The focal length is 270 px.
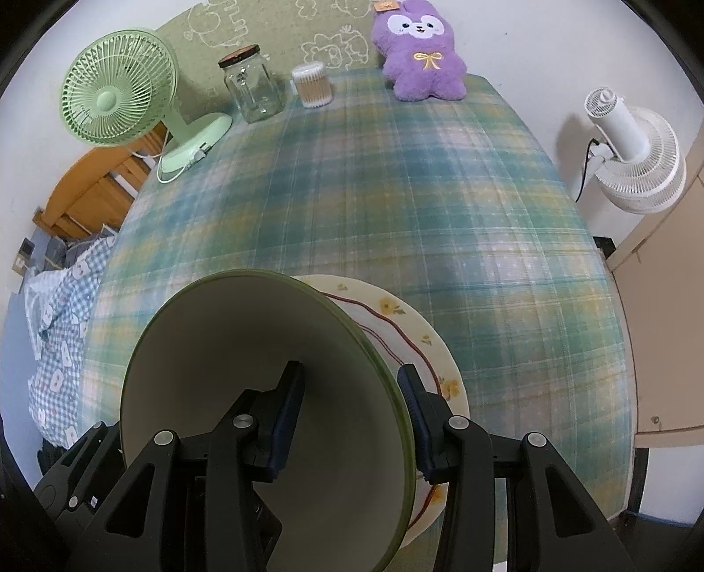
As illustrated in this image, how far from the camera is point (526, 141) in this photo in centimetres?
26.9

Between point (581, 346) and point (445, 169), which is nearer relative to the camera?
point (581, 346)

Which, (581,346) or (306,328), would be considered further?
(581,346)

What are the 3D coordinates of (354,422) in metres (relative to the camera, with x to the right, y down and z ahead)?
(0.002, 0.050, 0.106)

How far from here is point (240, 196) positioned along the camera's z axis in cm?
30.5

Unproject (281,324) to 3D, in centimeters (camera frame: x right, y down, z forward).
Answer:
(-2.8, 0.9, 10.7)

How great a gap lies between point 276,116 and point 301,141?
0.12 m

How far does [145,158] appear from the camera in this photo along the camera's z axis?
520 mm

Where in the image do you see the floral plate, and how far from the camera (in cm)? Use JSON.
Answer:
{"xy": [414, 335], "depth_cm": 16.0}

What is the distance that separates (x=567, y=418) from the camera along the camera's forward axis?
153 mm

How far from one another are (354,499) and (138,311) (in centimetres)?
33.4

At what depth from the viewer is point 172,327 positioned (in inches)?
4.05

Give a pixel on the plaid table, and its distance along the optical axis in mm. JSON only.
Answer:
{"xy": [440, 185], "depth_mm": 257}

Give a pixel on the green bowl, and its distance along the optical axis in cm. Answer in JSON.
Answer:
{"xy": [220, 345], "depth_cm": 11.7}

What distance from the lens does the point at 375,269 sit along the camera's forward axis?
0.23 meters

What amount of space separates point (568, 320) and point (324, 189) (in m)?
0.28

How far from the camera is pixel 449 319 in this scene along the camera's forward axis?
204 millimetres

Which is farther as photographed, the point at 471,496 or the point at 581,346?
the point at 581,346

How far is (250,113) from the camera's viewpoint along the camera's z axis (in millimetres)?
363

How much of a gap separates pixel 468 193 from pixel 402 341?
189 millimetres
